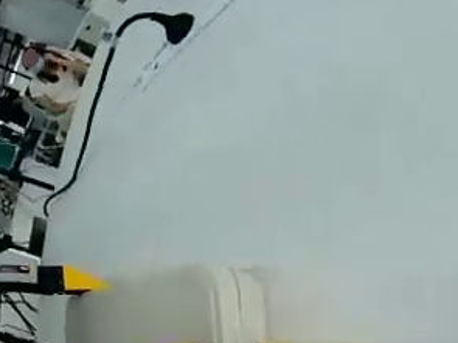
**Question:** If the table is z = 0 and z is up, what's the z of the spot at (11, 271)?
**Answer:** 3.8 inches

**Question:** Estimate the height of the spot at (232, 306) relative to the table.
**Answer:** 1.0 inches

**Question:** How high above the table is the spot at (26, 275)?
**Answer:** 3.3 inches

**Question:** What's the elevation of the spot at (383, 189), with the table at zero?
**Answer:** 0.0 inches

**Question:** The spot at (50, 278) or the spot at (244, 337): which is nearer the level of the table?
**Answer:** The spot at (244, 337)

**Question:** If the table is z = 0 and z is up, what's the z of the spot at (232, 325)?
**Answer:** 1.0 inches

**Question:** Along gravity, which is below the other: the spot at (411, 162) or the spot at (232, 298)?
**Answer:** The spot at (411, 162)

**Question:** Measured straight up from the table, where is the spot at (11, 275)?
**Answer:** 3.8 inches

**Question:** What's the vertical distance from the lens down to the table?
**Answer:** 4.6 inches

